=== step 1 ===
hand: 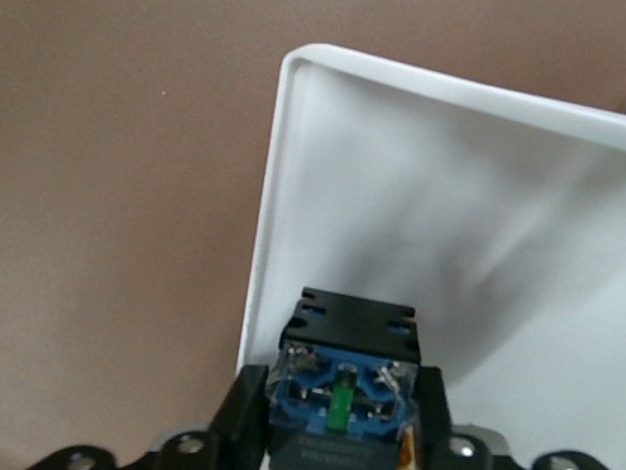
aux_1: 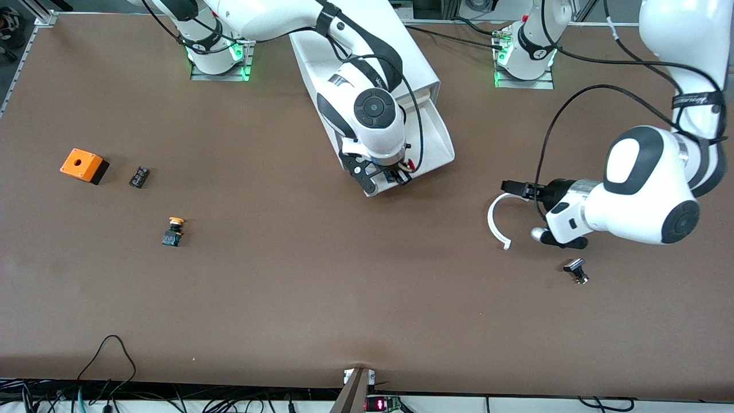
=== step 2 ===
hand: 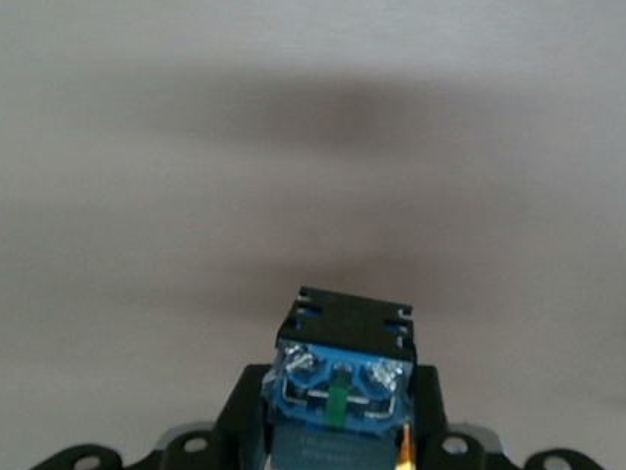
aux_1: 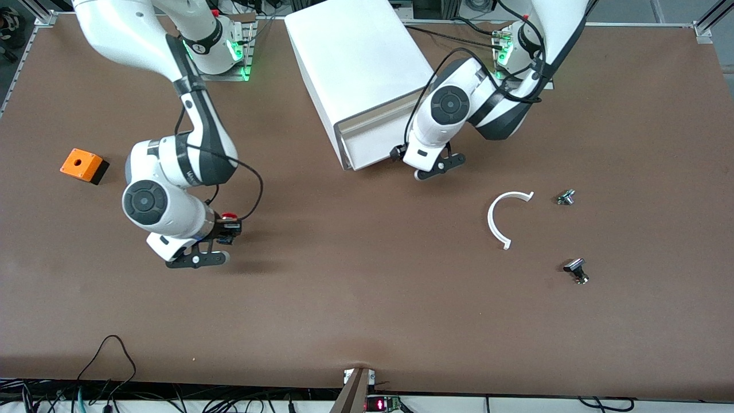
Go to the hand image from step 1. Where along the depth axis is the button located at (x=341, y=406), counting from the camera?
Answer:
Estimated at 14.3 centimeters.
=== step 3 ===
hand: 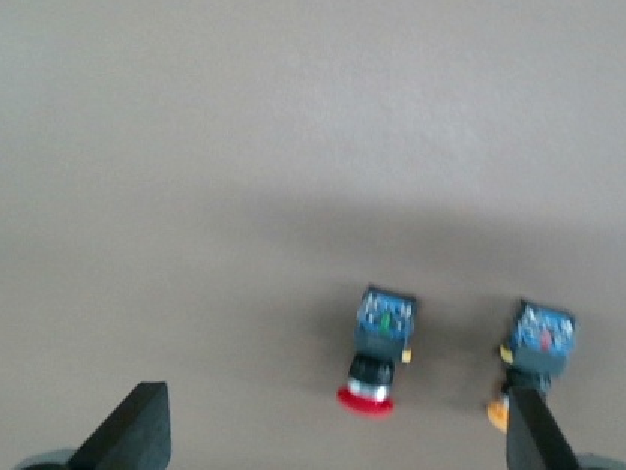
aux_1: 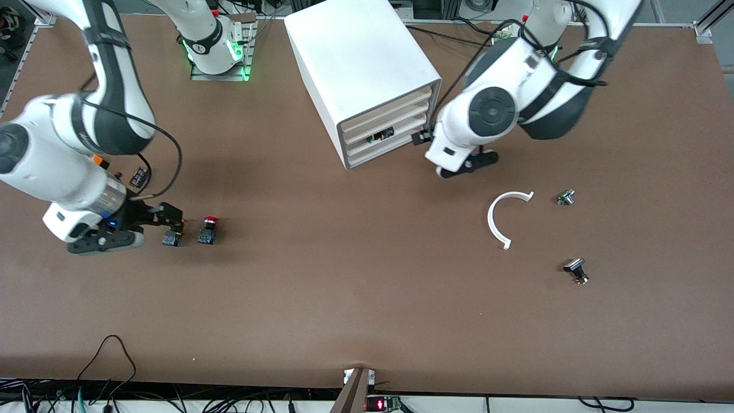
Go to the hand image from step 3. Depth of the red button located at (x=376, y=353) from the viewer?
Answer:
The camera is 37.3 centimeters from the red button located at (x=376, y=353).
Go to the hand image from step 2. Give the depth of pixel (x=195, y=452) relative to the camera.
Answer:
Estimated at 12.2 centimeters.
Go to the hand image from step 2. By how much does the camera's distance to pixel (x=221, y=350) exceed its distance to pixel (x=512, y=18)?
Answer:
Approximately 6.2 centimeters.
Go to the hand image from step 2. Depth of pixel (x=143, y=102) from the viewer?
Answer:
The depth is 26.3 centimeters.
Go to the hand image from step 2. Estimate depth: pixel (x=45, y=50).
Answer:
Roughly 26.0 centimeters from the viewpoint.
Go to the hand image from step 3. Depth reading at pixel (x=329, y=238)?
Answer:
It's roughly 39.5 centimeters from the lens.
